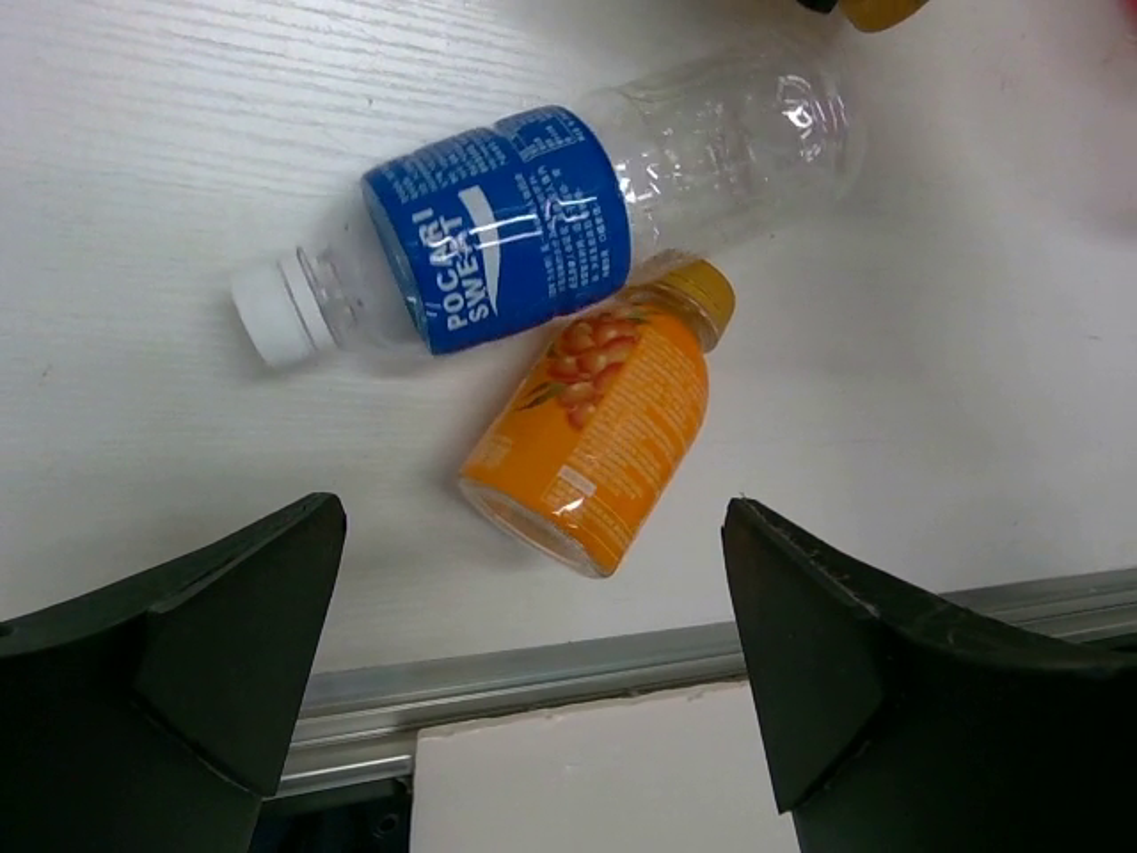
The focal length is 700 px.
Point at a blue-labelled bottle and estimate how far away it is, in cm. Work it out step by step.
Position in the image: (510, 223)
Edge pixels: (512, 115), (580, 306)
Size in the image = √((580 − 512)² + (306 − 115)²) = 203 px
Actual size ≈ 5.9 cm
Depth = focal length × actual size ÷ size in the image = 700 × 5.9 ÷ 203 = 20.3 cm
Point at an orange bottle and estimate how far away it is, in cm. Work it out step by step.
Position in the image: (571, 470)
Edge pixels: (542, 357), (688, 446)
Size in the image = √((688 − 542)² + (446 − 357)²) = 171 px
Actual size ≈ 5.7 cm
Depth = focal length × actual size ÷ size in the image = 700 × 5.7 ÷ 171 = 23.3 cm
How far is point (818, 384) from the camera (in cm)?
33.2
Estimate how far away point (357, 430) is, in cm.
25.3
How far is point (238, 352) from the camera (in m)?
0.231
